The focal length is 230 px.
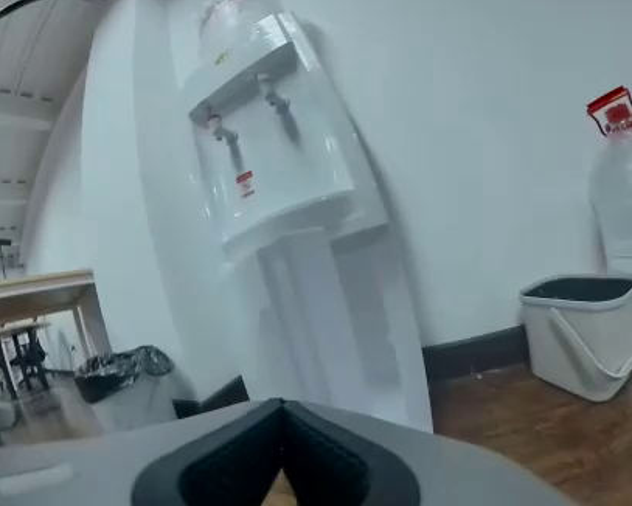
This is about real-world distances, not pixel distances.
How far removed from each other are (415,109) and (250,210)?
0.501 metres

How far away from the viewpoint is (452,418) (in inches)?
14.85

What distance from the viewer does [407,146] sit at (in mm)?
569

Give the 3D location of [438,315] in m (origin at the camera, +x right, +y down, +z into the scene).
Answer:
(0.306, 0.146, 0.541)

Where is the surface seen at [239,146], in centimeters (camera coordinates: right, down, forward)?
(-13.1, -19.5, 40.0)

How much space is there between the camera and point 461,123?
52.3cm

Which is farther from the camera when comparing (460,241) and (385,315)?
(460,241)

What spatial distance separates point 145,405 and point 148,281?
351 millimetres

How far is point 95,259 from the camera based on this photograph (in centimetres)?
73.2

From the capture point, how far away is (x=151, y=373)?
0.397m

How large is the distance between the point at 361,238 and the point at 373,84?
0.533 m

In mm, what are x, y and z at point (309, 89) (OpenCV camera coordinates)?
(-4, -260, 344)

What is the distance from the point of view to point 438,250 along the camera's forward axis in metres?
0.544

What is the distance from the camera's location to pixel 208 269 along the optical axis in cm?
75.2

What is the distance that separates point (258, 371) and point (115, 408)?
1.217 feet

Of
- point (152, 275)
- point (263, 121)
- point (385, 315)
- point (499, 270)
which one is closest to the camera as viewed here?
point (385, 315)

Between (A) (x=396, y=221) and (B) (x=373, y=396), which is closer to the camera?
(B) (x=373, y=396)

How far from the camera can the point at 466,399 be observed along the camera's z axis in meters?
0.416

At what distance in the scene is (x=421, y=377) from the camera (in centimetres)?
30.2

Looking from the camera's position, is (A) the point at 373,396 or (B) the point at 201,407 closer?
(A) the point at 373,396

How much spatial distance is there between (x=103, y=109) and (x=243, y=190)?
102.5 cm

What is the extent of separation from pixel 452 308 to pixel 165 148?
3.379ft

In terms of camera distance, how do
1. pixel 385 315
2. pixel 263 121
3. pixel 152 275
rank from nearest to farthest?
1. pixel 385 315
2. pixel 263 121
3. pixel 152 275
